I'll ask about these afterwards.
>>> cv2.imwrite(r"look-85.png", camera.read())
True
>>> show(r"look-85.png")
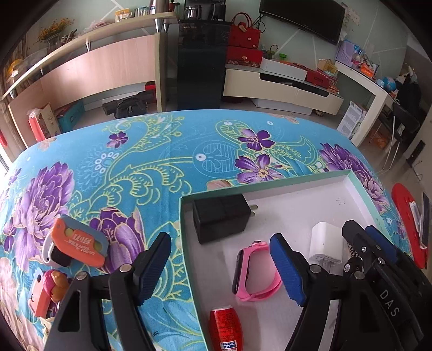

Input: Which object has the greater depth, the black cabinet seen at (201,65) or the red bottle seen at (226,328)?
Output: black cabinet
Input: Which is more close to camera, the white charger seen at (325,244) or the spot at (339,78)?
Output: white charger seen at (325,244)
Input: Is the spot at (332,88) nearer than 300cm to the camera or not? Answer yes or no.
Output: yes
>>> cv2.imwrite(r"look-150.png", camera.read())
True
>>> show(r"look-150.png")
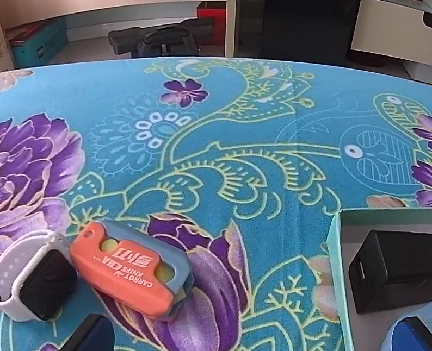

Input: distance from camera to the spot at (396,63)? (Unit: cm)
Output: 132.5
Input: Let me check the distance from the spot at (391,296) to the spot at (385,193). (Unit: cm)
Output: 9.7
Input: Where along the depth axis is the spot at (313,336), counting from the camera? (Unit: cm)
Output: 15.4
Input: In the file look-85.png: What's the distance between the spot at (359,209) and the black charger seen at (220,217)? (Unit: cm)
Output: 25.5
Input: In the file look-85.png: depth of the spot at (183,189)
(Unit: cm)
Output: 20.9
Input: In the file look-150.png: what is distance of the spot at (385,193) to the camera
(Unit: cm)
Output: 22.0
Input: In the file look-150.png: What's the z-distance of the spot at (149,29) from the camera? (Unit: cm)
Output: 120.0
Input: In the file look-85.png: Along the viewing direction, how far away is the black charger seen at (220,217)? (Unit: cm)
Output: 14.6
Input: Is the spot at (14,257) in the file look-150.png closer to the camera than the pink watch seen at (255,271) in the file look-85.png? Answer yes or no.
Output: no
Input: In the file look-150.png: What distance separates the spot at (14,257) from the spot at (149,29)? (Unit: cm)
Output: 120.3
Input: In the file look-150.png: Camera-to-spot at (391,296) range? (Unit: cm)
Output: 14.3
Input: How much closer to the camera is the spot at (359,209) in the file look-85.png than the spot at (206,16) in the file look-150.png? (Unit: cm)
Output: 108.0
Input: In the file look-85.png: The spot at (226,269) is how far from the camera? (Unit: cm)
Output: 15.5
